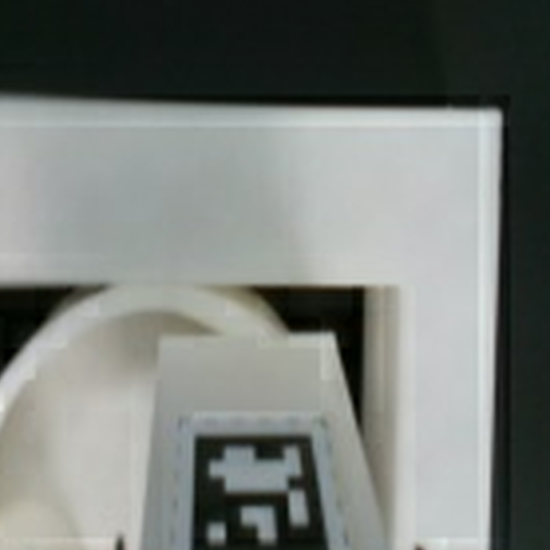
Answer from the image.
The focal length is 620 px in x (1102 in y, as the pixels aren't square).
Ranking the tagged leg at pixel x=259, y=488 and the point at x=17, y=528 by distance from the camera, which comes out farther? The point at x=17, y=528 is farther.
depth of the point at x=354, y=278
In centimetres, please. Roughly 13.2 centimetres.
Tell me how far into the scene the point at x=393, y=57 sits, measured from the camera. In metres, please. Looks like 0.159 metres.
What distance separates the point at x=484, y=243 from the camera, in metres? Somewhere near 0.135 metres.
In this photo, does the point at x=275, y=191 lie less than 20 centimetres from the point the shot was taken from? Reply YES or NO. YES.
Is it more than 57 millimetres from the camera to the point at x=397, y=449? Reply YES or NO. YES.
